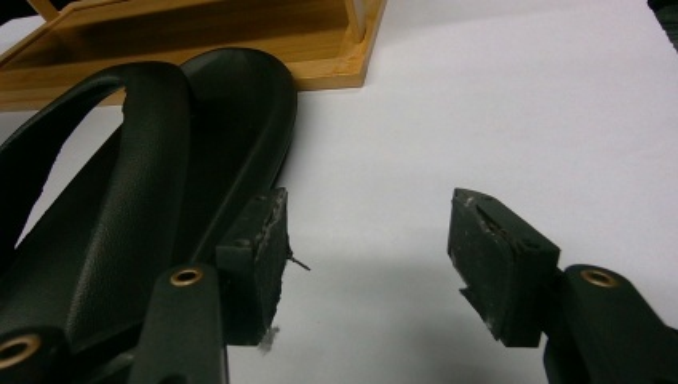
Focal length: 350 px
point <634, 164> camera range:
0.140 m
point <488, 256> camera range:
0.077 m
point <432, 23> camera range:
0.240 m
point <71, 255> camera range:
0.149 m
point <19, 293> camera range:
0.142 m
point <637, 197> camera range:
0.131 m
